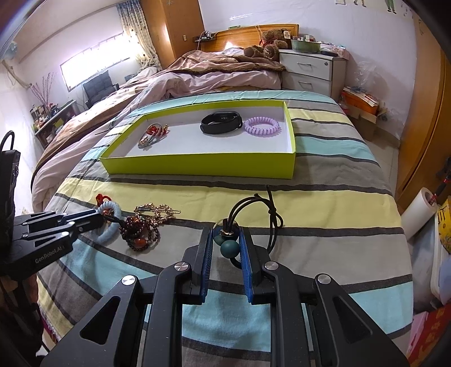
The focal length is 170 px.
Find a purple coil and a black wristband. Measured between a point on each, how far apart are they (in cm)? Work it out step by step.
Purple coil: at (249, 128), depth ≈ 24.0 cm
Black wristband: at (230, 120), depth ≈ 24.4 cm
Gap in the image plane ≈ 3.0 cm
Depth gap = 24.4 − 24.0 = 0.4 cm
Straight-line distance = √(gap in the image plane² + depth gap²) = √(3.0² + 0.4²) = 3.0 cm
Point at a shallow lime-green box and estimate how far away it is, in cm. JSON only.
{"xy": [235, 161], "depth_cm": 17.1}
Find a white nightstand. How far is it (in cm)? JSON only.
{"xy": [317, 73], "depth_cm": 80.0}
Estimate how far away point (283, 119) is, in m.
0.259
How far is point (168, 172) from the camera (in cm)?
20.8
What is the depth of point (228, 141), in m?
0.237
